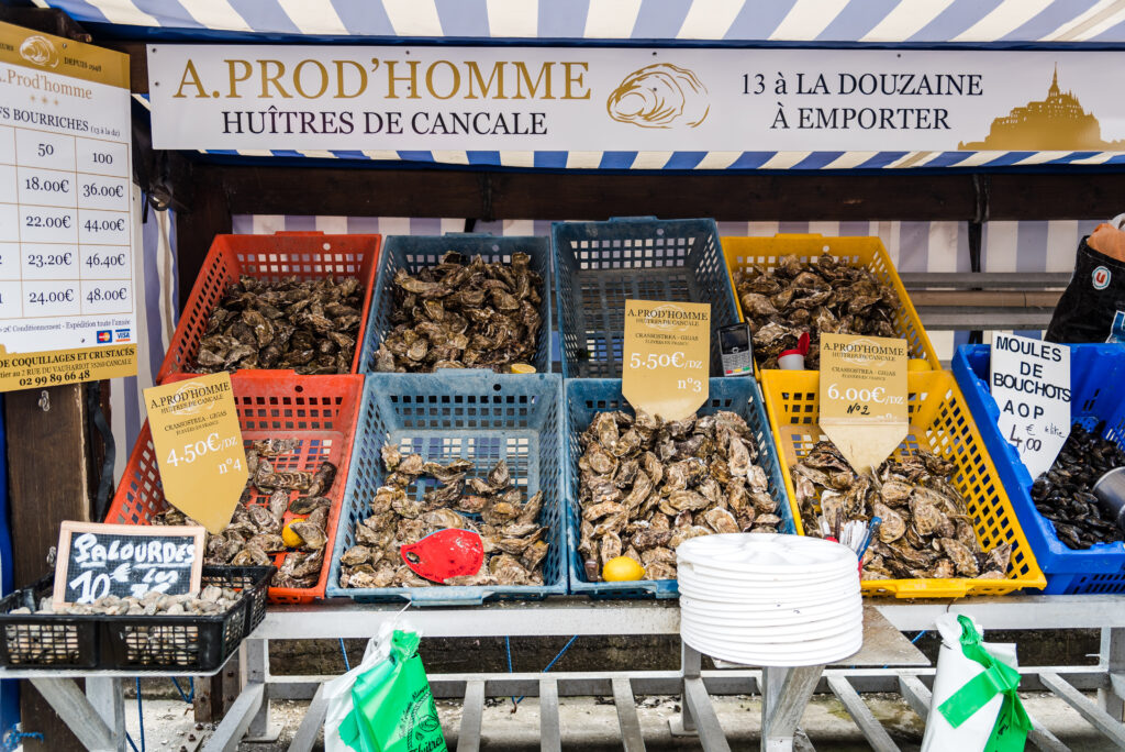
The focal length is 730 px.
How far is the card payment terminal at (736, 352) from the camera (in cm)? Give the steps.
Endpoints: (734, 324), (738, 376)
Actual span: about 19.1 cm
Apparent span = sqrt((738 - 734)^2 + (376 - 324)^2) = 52 px
Distance = focal length * actual span / apparent span = 730 * 19.1 / 52 = 268.1 cm
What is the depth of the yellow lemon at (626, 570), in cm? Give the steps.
Endpoints: (602, 572), (644, 570)
Actual span: about 12.0 cm
Apparent span = sqrt((644 - 602)^2 + (572 - 570)^2) = 42 px
Distance = focal length * actual span / apparent span = 730 * 12.0 / 42 = 208.6 cm
